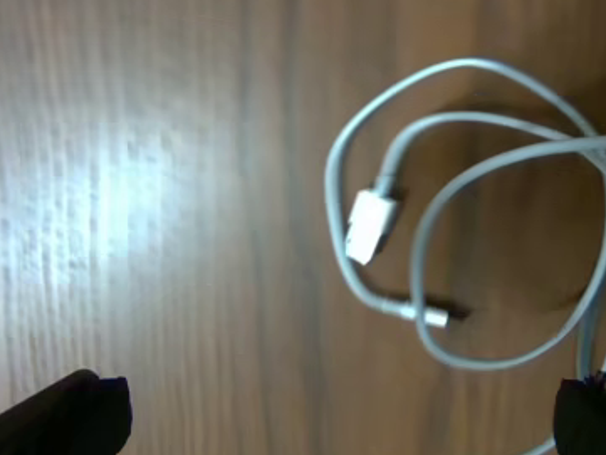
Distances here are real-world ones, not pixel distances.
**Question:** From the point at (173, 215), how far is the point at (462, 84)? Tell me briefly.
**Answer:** Estimated: 12.1 cm.

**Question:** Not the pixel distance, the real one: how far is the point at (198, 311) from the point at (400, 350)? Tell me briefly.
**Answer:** That's roughly 8.3 cm.

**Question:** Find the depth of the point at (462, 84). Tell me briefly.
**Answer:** It's roughly 19.4 cm from the lens.

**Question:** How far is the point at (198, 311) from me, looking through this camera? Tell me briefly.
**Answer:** Around 22.6 cm.

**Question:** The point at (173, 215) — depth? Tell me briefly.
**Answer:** I'd estimate 21.8 cm.

